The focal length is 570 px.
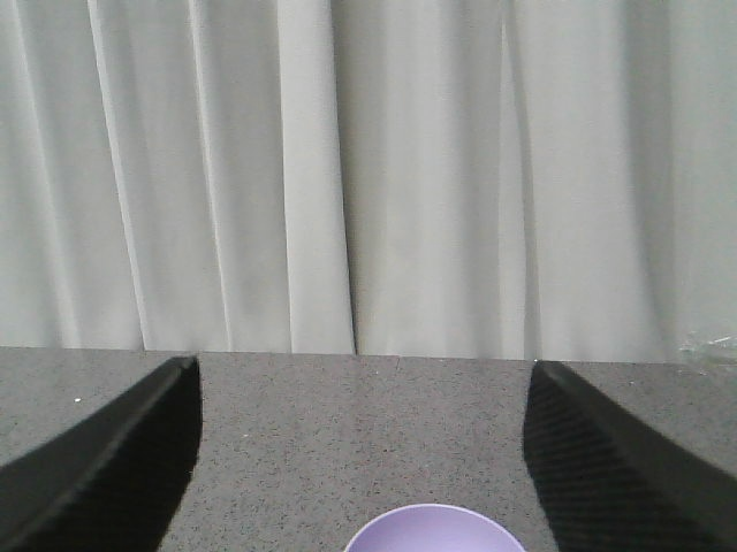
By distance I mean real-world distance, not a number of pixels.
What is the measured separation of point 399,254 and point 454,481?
1.075 ft

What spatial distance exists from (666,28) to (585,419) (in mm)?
731

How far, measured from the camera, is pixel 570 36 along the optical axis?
26.61 inches

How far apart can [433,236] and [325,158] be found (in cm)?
17.9

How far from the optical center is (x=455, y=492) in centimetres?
54.6

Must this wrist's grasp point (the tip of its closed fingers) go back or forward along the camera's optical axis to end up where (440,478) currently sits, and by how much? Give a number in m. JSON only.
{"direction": "forward", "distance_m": 0.446}

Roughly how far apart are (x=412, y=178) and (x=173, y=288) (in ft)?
1.275

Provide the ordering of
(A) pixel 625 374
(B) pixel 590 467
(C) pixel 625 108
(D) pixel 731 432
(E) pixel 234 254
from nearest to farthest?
(B) pixel 590 467, (D) pixel 731 432, (C) pixel 625 108, (A) pixel 625 374, (E) pixel 234 254

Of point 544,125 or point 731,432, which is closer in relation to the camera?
point 731,432

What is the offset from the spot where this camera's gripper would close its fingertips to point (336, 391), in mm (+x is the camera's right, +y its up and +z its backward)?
(-40, -142, -614)

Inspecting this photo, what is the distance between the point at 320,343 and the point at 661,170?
50.8 cm

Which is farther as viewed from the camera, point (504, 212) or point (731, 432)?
point (504, 212)

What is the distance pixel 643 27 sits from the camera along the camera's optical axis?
0.669 metres

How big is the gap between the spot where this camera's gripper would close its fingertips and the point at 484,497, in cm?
47.4

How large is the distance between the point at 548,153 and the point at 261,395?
479 mm

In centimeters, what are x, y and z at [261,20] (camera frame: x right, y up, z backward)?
(-13.4, 30.2, -72.7)

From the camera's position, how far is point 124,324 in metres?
0.880

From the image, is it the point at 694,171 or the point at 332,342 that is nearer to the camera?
the point at 694,171

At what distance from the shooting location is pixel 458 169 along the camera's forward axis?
736 mm

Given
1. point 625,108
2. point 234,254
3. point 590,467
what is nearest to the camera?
point 590,467

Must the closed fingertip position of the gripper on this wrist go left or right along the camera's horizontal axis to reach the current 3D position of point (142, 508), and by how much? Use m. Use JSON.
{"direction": "left", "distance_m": 0.036}

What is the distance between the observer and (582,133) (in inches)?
27.69

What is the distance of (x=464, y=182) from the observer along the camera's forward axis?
741mm

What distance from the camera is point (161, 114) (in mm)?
774

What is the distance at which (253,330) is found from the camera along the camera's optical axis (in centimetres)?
84.7

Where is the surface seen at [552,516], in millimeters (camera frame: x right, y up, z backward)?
(34, -49, -108)

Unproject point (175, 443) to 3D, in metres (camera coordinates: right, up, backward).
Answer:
(-0.035, -0.034, -0.104)
